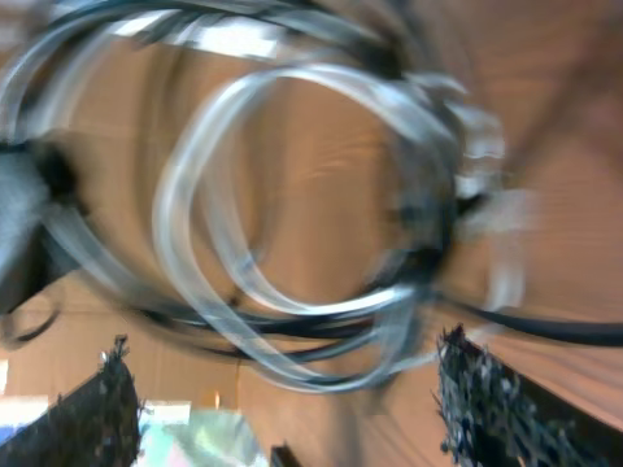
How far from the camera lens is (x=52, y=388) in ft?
2.705

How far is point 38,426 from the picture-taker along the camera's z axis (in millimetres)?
62

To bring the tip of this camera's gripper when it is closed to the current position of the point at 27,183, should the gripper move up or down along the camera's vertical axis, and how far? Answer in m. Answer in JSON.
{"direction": "up", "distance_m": 0.050}

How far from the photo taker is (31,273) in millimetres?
143

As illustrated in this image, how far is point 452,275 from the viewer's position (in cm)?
32.4

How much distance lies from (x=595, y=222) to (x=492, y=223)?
70 mm

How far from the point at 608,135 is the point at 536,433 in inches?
8.46

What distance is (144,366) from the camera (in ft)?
2.920

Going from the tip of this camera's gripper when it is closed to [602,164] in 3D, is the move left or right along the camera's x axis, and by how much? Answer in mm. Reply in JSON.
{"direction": "right", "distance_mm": 157}

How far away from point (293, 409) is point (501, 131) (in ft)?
1.500

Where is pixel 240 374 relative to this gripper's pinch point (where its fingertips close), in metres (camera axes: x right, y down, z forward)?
(-0.151, 0.282, 0.841)

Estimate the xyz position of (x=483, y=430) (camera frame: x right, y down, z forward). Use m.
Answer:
(0.026, 0.030, 0.067)

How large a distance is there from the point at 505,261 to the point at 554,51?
0.129 m

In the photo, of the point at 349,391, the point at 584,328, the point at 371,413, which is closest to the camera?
the point at 584,328

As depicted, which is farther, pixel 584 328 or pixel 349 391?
pixel 349 391

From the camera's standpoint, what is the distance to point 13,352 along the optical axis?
2.636 feet

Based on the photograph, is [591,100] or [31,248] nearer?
[31,248]

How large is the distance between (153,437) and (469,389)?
96.3 cm

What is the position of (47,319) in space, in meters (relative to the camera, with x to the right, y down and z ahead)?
(-0.555, 0.182, 0.833)

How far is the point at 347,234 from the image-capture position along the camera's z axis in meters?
0.492

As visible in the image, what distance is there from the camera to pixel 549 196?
0.833 feet

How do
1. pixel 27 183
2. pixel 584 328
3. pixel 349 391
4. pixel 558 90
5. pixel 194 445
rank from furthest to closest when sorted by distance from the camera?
pixel 194 445
pixel 349 391
pixel 558 90
pixel 584 328
pixel 27 183

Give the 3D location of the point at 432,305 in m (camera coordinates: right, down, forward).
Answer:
(0.094, 0.057, 0.341)

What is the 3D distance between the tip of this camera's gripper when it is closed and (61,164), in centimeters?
9.1

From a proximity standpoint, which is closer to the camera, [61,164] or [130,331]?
[61,164]

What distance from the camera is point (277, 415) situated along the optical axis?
66.0cm

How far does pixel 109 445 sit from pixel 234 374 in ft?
3.013
